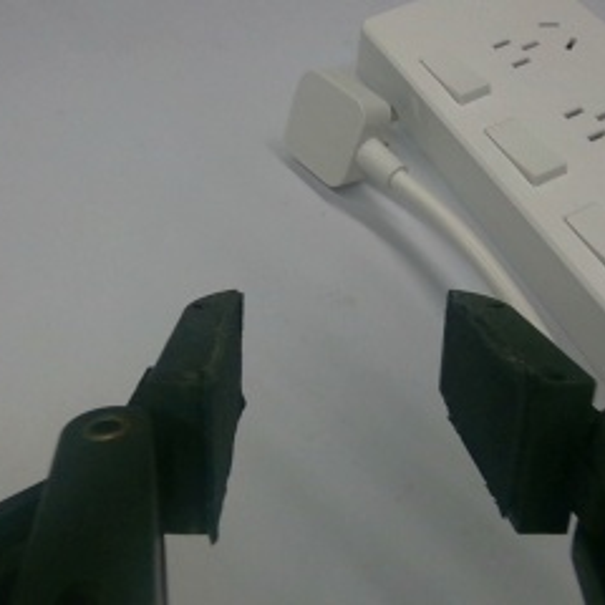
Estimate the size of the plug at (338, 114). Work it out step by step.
Physical size ≈ 3.8 cm
Opposite edges: (312, 171), (356, 78)
Apparent size = √((356 − 312)² + (171 − 78)²) = 103 px
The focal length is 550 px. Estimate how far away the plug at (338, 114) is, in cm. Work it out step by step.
Depth = focal length × physical size / apparent size = 550 × 3.8 / 103 = 20.3 cm
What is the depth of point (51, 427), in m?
0.18
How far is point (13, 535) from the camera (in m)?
0.06
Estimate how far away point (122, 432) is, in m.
0.07
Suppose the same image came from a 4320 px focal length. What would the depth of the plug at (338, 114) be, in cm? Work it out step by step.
Depth = focal length × physical size / apparent size = 4320 × 3.8 / 103 = 159.4 cm
